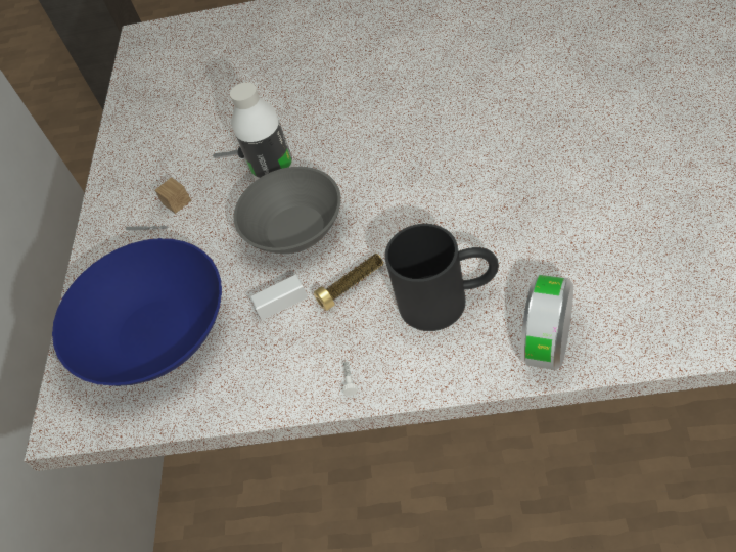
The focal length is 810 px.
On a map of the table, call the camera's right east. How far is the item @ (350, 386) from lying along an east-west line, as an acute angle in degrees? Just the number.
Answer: 81
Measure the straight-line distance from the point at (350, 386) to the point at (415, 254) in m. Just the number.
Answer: 0.150
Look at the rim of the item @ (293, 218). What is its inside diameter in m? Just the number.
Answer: 0.115
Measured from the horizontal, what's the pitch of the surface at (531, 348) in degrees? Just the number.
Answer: 69
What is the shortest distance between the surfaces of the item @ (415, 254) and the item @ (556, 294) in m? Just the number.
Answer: 0.042
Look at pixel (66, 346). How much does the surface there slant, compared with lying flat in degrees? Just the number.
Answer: 60
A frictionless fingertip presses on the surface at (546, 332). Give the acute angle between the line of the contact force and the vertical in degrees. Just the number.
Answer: 45
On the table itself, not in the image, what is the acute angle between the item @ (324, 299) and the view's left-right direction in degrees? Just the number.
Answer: 37
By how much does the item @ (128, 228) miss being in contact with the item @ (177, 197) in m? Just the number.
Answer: 0.021
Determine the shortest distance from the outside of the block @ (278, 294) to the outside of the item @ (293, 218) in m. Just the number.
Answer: 0.025
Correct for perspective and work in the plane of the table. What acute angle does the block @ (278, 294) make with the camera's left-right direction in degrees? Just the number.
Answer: 25
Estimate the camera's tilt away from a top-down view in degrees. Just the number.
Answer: 38
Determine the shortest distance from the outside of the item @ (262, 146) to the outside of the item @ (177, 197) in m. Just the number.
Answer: 0.080
